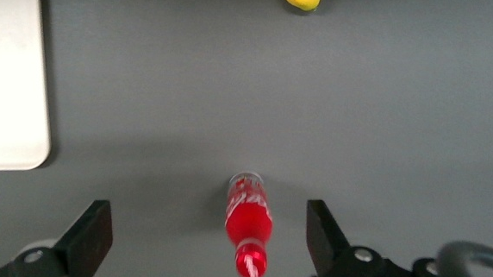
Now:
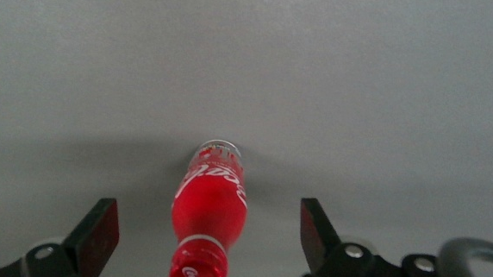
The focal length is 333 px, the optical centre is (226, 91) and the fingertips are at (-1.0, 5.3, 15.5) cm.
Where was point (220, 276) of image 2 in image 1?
[263, 262]
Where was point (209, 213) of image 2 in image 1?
[252, 225]
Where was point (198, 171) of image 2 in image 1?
[240, 198]
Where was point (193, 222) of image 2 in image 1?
[243, 231]
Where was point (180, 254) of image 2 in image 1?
[240, 252]
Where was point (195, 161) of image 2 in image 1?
[234, 190]
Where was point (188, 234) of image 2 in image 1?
[242, 239]
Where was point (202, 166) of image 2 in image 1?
[242, 194]
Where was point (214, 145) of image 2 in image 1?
[245, 176]
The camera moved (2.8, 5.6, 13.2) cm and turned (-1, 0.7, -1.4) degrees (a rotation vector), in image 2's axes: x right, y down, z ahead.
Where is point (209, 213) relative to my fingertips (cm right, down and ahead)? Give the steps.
Same point in image 1: (252, 225)
Lens distortion: small
With the camera's turn undone = (252, 225) rotated by (1, -0.7, 1.4) degrees = (245, 219)
Parallax in x = 245 − 209 = 36 px
Pixels from centre = 245 − 226 = 19 px
Depth = (focal length × move right − pixels from centre × move ahead) / parallax = (333 × 2.8 − 19 × 13.2) / 36 = (932.4 − 250.8) / 36 = 681.6 / 36 = 18.9 cm
Right of the camera = (x − centre x) × depth / focal length = (209 − 226) × 18.9 / 333 = -1.0 cm
Down from the camera = (y − centre y) × depth / focal length = (213 − 91) × 18.9 / 333 = 6.9 cm
Offset = (right, down, depth) − fingertips = (-1.0, 6.9, 18.9) − (-1.0, 5.3, 15.5) = (0.0, 1.6, 3.4) cm
Between the fingers? no
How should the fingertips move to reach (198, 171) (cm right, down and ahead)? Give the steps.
Same point in image 1: (240, 198)
Lens distortion: small
With the camera's turn undone = (240, 198) rotated by (1, -0.7, 1.4) degrees = (233, 192)
Parallax in x = 233 − 198 = 35 px
Pixels from centre = 233 − 226 = 7 px
Depth = (focal length × move right − pixels from centre × move ahead) / parallax = (333 × 2.8 − 7 × 13.2) / 35 = (932.4 − 92.4) / 35 = 840 / 35 = 24.0 cm
Right of the camera = (x − centre x) × depth / focal length = (198 − 226) × 24.0 / 333 = -2.0 cm
Down from the camera = (y − centre y) × depth / focal length = (171 − 91) × 24.0 / 333 = 5.8 cm
Offset = (right, down, depth) − fingertips = (-2.0, 5.8, 24.0) − (-1.0, 5.3, 15.5) = (-1.0, 0.5, 8.5) cm
Between the fingers? no
